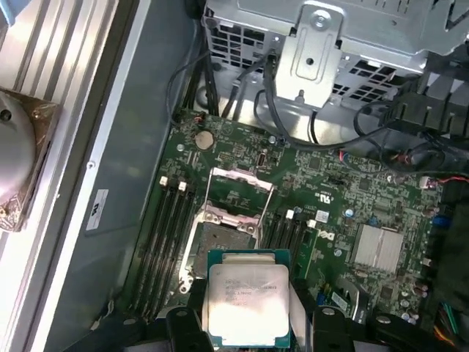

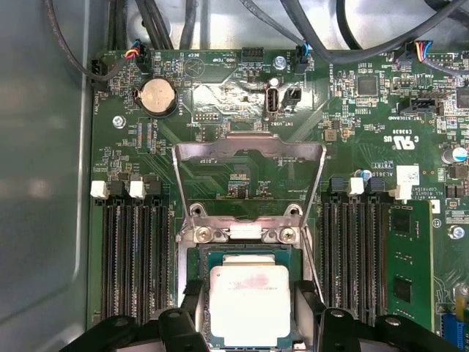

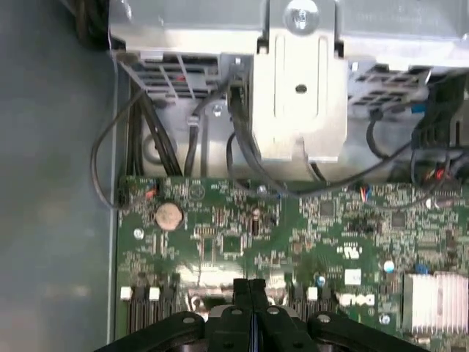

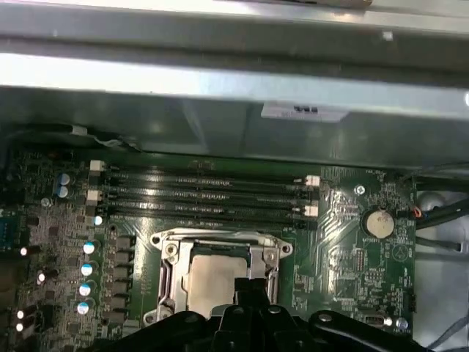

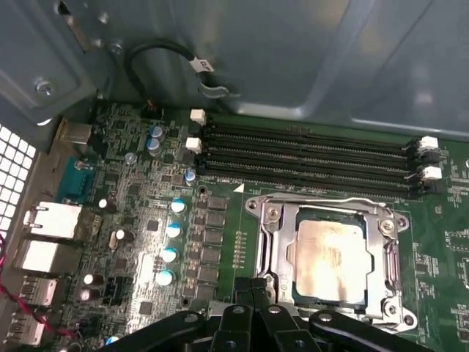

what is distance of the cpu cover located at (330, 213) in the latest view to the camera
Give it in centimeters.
About 17.9cm.

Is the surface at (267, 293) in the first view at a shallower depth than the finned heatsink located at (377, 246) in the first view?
Yes.

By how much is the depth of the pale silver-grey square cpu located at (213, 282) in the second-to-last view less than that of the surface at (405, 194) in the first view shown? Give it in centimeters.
11.4cm.

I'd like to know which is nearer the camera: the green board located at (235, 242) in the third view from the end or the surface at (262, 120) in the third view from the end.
The surface at (262, 120) in the third view from the end.

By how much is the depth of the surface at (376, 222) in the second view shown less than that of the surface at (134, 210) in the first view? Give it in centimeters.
12.4cm.

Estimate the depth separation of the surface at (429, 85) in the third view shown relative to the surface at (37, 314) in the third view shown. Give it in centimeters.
About 5.2cm.

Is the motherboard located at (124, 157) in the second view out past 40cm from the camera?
No.

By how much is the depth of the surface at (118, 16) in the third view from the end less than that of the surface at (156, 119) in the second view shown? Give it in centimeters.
2.6cm.

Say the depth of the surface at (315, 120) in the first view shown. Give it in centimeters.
About 33.3cm.

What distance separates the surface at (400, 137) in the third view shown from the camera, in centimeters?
About 24.5cm.

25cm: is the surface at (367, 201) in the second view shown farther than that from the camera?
No.

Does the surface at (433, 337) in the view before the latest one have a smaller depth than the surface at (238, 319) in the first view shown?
No.

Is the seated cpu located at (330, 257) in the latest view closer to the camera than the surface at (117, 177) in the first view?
Yes.

